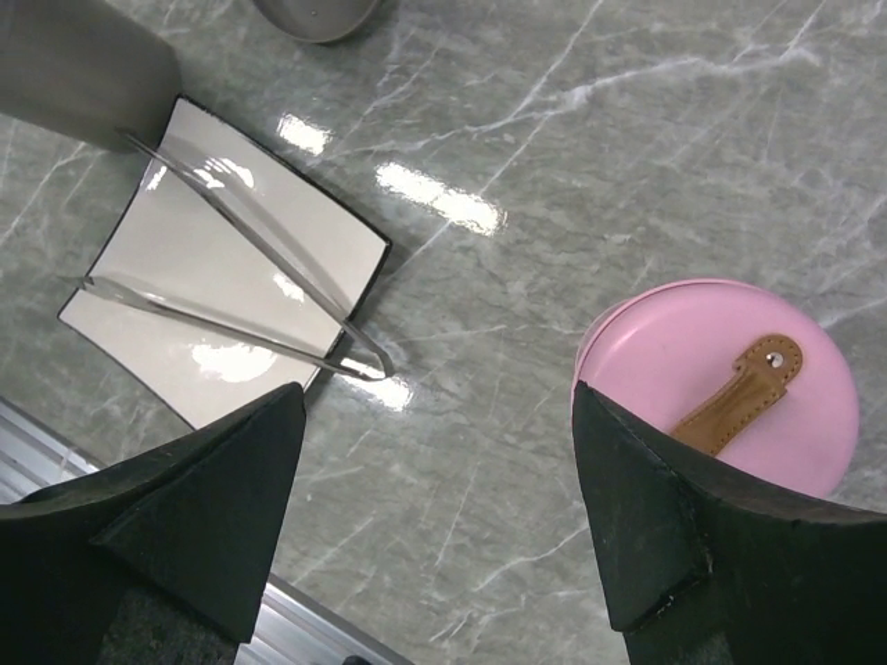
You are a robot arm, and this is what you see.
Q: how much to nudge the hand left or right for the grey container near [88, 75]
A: left: 0.249 m
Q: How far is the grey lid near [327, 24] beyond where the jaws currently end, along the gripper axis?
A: 0.366 m
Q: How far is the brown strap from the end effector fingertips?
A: 0.137 m
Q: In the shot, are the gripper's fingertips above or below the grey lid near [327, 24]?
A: below
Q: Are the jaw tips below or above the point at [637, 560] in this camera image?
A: above
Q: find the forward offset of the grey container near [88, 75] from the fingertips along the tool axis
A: 0.289 m
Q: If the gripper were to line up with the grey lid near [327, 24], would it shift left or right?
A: left
